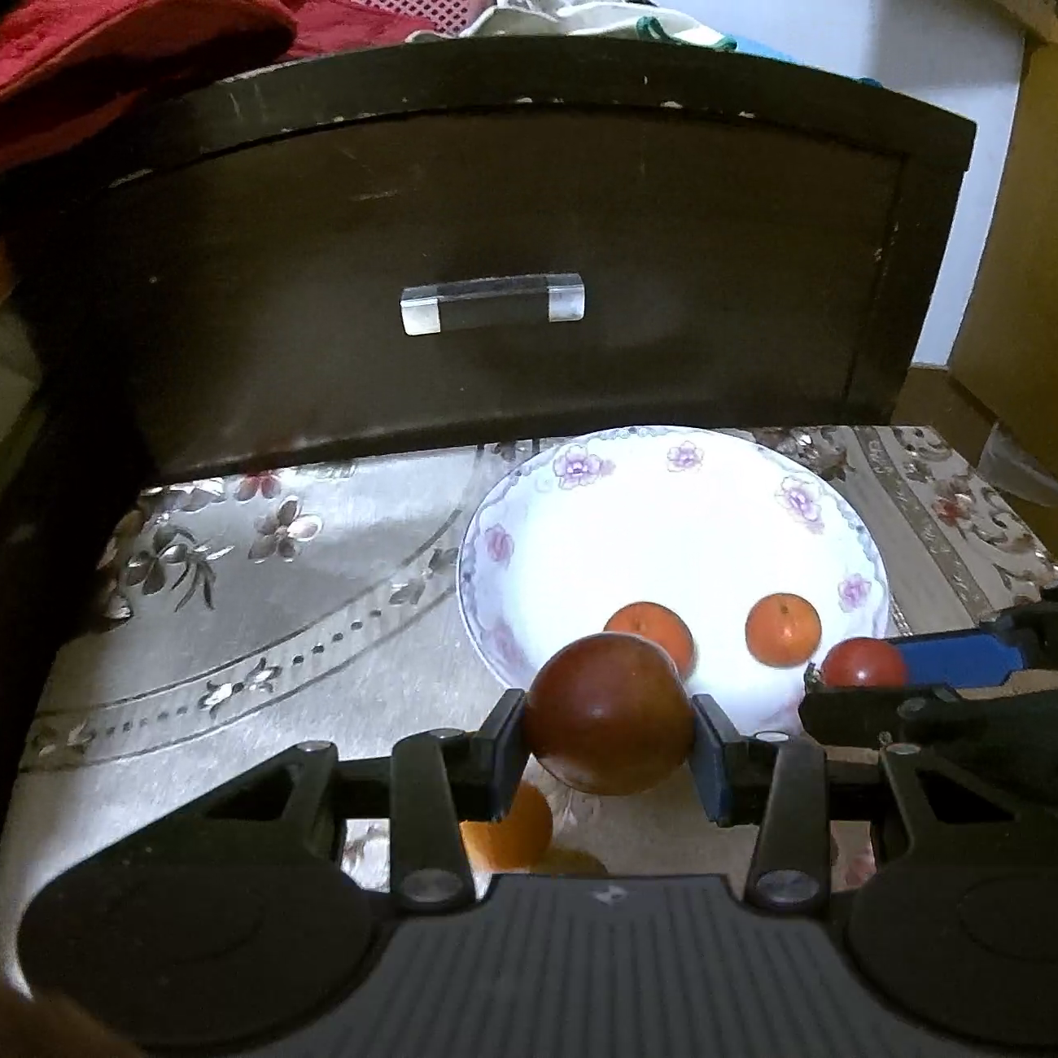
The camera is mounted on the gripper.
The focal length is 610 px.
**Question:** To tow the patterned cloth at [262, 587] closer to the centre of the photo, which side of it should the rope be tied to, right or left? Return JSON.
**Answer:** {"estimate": "right"}

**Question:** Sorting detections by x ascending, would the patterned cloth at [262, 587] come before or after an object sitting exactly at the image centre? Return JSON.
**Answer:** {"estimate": "before"}

